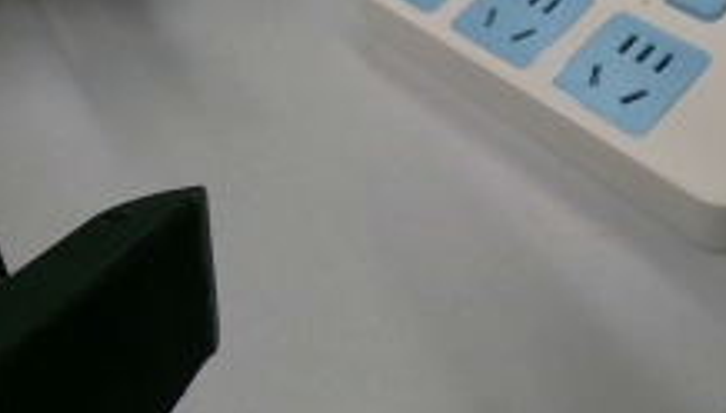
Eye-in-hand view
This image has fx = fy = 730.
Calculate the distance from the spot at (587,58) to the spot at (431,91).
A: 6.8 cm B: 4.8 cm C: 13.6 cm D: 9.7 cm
A: 6.8 cm
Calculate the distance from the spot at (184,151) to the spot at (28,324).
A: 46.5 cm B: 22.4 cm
B: 22.4 cm
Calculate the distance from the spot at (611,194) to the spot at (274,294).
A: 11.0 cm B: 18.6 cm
A: 11.0 cm
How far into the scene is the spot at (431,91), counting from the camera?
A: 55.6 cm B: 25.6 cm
B: 25.6 cm
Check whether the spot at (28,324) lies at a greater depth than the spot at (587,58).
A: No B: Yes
A: No
